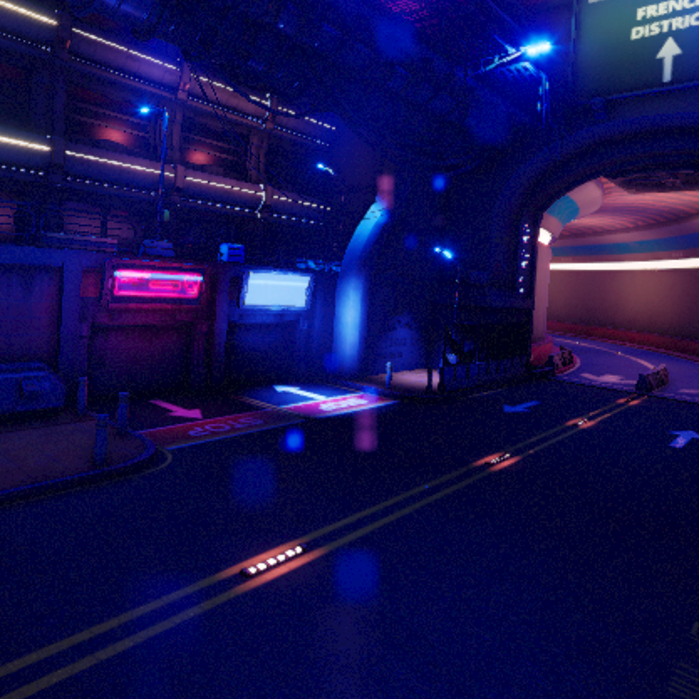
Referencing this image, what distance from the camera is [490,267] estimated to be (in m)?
26.2

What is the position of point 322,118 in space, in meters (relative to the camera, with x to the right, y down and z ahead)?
(-1.51, -13.48, 29.90)

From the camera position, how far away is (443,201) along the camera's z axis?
90.9 ft

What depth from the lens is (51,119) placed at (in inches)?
815

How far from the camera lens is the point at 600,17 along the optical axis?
21098mm

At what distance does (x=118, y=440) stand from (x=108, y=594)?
654 cm

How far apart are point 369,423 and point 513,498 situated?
6.37 meters

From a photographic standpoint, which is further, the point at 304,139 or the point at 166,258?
the point at 304,139

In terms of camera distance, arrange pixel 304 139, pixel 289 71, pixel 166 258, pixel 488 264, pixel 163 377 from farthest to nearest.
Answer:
pixel 304 139
pixel 488 264
pixel 163 377
pixel 166 258
pixel 289 71

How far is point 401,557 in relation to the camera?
9108 millimetres

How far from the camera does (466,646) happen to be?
7020mm

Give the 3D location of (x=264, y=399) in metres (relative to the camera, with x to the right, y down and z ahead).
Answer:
(-3.03, 1.70, 19.87)

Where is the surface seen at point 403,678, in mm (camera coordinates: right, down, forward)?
(629, 3649, 6450)

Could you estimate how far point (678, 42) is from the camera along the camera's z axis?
63.3 feet

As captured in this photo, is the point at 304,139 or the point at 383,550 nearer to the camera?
the point at 383,550

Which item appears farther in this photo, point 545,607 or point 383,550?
point 383,550

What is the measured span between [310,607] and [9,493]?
6394 mm

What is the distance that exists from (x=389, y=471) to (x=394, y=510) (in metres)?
2.17

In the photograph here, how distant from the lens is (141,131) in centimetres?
2371

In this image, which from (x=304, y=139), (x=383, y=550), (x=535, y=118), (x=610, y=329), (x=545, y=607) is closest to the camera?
(x=545, y=607)

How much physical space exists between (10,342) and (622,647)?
16337 mm

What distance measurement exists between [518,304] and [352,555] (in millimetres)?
21152

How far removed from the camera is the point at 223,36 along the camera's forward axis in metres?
14.0
